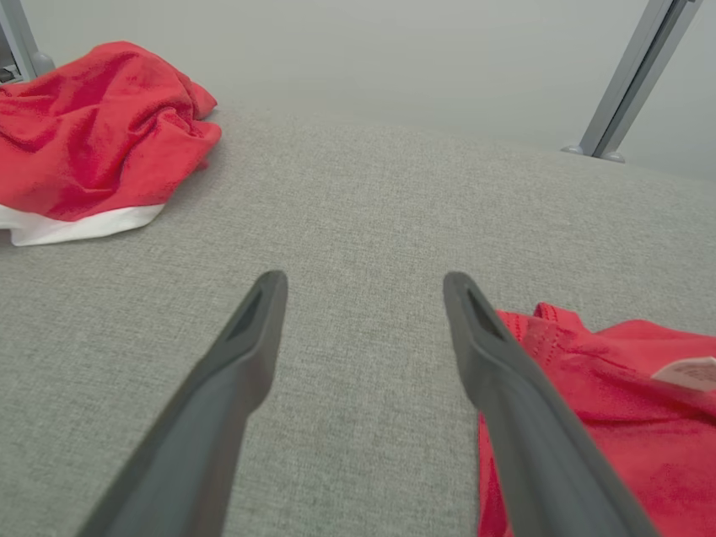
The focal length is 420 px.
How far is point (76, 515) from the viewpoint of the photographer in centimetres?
15.7

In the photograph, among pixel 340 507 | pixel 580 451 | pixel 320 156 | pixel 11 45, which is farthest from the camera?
pixel 11 45

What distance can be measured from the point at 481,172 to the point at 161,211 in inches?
9.58

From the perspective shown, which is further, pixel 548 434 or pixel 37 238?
pixel 37 238

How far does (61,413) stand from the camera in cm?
18.1

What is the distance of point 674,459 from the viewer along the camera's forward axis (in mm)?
161

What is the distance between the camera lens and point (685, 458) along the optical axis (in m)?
0.161

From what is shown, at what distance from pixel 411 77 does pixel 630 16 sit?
30.6 cm

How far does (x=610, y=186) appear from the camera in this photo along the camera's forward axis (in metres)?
0.338

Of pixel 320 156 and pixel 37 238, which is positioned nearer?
pixel 37 238

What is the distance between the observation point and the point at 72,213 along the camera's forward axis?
255 mm

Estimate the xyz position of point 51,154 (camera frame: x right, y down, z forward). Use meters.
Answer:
(-0.180, -0.067, 0.243)

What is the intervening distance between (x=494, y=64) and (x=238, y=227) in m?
0.509

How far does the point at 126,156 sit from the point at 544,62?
56.2 cm

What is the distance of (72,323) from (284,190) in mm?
149

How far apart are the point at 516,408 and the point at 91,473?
0.572ft

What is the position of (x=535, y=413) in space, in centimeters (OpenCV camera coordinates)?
(2.9, 2.3, 6.5)

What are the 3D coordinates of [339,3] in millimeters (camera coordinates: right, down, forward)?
(-27, -382, 579)

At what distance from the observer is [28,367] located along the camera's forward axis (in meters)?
0.194

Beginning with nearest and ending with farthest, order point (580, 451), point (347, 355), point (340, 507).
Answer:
point (580, 451), point (340, 507), point (347, 355)

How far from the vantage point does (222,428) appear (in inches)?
2.65

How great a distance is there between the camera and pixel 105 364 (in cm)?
19.7
